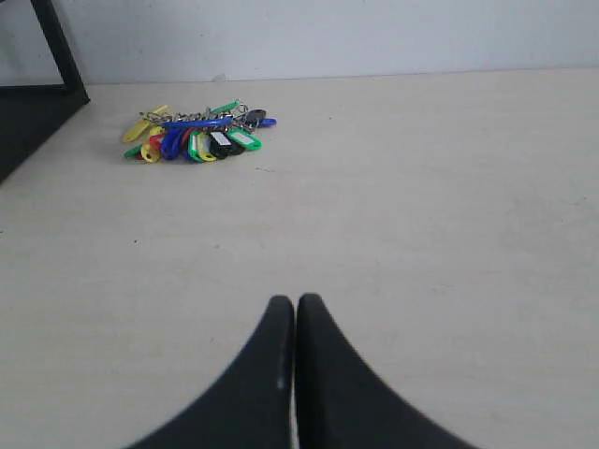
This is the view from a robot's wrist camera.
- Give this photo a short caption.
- Colorful key tags on a table
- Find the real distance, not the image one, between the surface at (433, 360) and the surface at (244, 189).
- 9.7 inches
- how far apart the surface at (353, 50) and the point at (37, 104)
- 17.2 inches
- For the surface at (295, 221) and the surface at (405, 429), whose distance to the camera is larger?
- The surface at (295, 221)
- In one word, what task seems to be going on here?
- Picking
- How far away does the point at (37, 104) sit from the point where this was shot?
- 25.1 inches
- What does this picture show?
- A pile of colorful key tags and clips with metal rings and chains sits near the far edge of a pale tabletop, with a dark gripper pointing in from the bottom.
